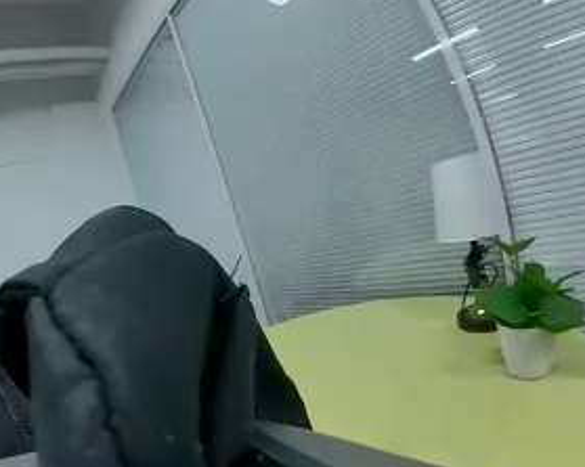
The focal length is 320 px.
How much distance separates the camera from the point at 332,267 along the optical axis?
1.275m

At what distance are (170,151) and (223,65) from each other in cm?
67.8

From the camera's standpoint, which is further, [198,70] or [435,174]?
[198,70]

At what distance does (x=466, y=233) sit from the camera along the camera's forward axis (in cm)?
67.0

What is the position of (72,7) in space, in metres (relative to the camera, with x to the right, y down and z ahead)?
(-1.828, -2.099, 2.059)

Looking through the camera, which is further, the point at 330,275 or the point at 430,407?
the point at 330,275

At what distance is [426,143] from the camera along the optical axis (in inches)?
37.56

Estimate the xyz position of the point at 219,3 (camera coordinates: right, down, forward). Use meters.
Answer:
(-0.295, -1.099, 1.301)

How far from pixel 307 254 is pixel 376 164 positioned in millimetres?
470

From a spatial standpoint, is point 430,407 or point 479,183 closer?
point 430,407

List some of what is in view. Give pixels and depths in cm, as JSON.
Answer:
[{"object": "table", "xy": [449, 384], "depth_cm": 53.9}]

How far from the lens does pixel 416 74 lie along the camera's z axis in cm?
91.7

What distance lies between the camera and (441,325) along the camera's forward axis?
783 millimetres

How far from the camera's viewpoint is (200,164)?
65.74 inches

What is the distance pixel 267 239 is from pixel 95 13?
2.514 meters

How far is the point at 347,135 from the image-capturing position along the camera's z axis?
1.113m

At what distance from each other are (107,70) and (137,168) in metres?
0.898

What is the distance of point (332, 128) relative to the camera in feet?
3.746
